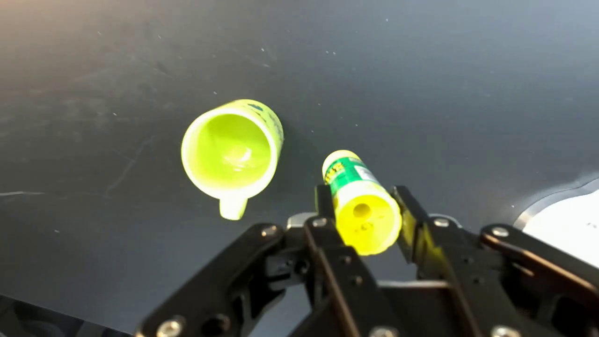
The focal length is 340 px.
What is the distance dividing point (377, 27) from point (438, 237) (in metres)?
0.302

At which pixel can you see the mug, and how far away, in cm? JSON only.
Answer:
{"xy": [229, 155], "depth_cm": 40.2}

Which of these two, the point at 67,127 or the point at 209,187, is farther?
the point at 67,127

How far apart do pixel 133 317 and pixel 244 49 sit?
0.397 m

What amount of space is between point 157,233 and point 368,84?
1.052 feet

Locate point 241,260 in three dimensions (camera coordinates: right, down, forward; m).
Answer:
(-0.018, 0.027, 0.104)

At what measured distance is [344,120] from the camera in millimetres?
393

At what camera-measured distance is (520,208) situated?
1.379ft

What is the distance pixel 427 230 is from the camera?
0.407 feet

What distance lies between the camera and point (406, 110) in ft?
1.272

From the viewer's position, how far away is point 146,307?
47.9 cm

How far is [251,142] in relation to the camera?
0.398m

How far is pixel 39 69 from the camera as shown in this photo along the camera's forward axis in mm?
383

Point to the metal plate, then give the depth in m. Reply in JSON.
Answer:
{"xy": [566, 229], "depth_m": 0.408}

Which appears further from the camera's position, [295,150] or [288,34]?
[295,150]

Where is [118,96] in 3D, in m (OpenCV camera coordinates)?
(-0.208, -0.084, 0.390)

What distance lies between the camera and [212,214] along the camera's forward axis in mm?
432

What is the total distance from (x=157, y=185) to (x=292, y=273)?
349 millimetres
